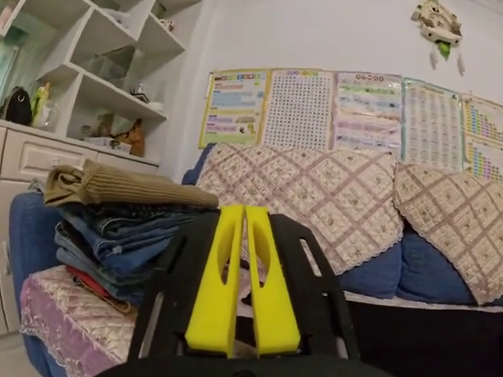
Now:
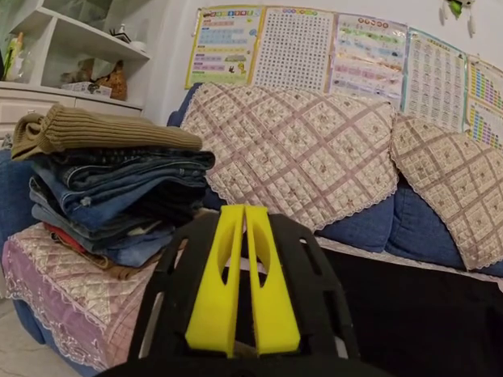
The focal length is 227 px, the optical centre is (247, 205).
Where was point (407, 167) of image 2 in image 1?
[411, 212]
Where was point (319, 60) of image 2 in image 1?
[322, 118]
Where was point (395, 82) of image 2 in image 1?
[394, 132]
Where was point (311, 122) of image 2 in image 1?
[318, 178]
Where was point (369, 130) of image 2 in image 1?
[372, 182]
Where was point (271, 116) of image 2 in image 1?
[280, 175]
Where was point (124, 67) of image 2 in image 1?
[143, 125]
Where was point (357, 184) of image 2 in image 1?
[364, 234]
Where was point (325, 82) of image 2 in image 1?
[329, 138]
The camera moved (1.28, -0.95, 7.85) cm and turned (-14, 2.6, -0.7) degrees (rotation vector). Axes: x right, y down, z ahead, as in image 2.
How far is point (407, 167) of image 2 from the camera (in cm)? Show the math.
Same point in image 1: (411, 212)
Lens distortion: too large to triangulate
Depth by eye: about 124.2 cm
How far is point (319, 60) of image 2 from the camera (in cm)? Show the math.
Same point in image 1: (322, 118)
Lens distortion: too large to triangulate
Depth by eye: about 182.0 cm
